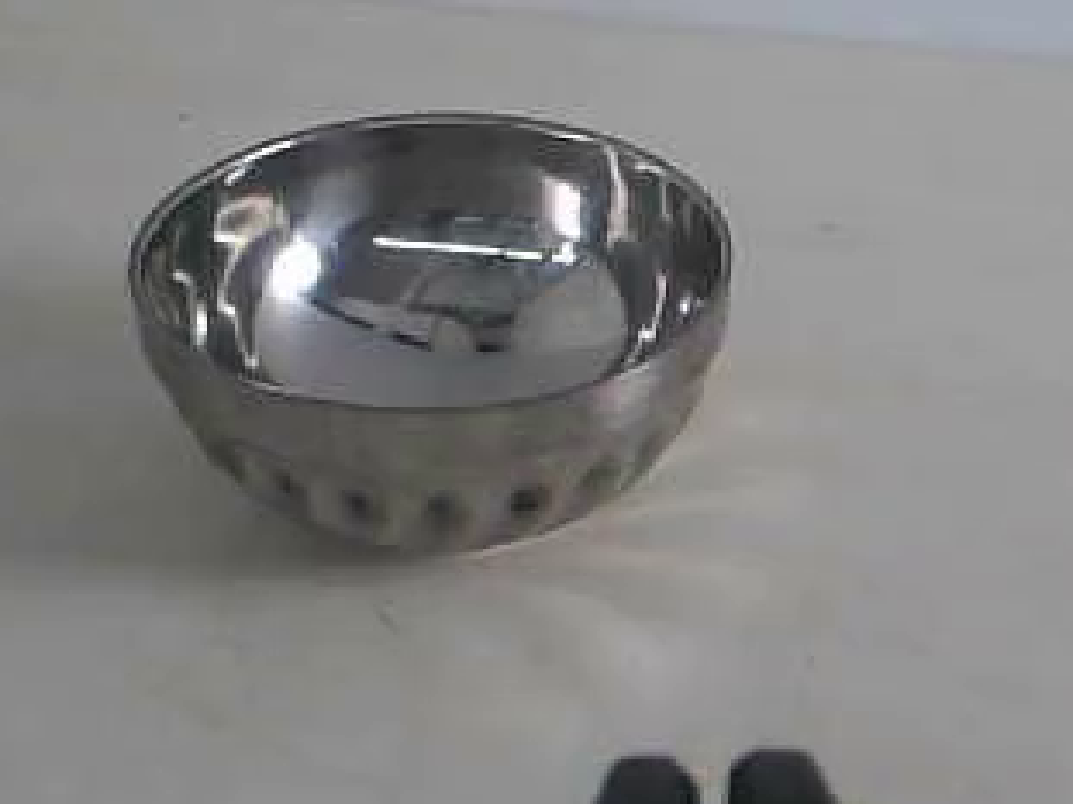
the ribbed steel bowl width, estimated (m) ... 0.126
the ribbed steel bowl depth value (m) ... 0.429
